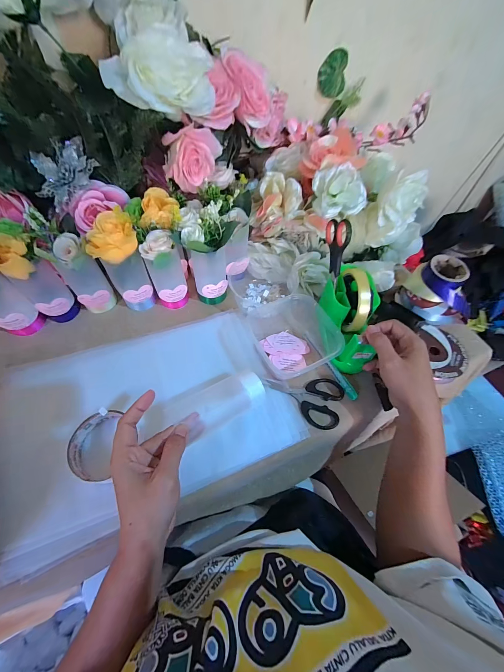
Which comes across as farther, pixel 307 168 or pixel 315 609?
pixel 307 168

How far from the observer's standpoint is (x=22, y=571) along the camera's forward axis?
0.27 metres

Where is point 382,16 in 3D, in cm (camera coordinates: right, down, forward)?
(21.7, -53.2, 47.8)

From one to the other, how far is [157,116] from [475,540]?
113.6cm

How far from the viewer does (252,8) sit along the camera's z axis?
395mm

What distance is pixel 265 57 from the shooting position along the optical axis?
441mm

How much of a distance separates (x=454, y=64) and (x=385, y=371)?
72.5cm

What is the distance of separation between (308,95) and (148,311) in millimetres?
480

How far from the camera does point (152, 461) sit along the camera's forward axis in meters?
0.27

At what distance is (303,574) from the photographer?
0.26 meters

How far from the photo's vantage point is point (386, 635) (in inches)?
7.99

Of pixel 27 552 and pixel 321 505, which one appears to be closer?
pixel 27 552

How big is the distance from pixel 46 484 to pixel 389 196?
23.52 inches

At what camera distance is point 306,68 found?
0.48 m

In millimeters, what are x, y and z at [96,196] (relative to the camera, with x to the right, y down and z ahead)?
(-214, -190, 376)

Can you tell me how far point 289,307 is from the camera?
1.537ft

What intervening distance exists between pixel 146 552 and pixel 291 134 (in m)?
0.57

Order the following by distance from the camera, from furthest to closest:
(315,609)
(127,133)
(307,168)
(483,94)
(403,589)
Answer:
1. (483,94)
2. (307,168)
3. (127,133)
4. (403,589)
5. (315,609)

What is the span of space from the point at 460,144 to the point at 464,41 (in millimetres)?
321

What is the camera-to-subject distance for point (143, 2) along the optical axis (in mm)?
298

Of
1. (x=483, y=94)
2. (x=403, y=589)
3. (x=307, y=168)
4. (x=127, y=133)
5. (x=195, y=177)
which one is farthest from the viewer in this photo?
(x=483, y=94)

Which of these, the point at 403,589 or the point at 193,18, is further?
the point at 193,18

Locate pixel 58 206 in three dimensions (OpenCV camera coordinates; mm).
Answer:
(-267, -176, 375)
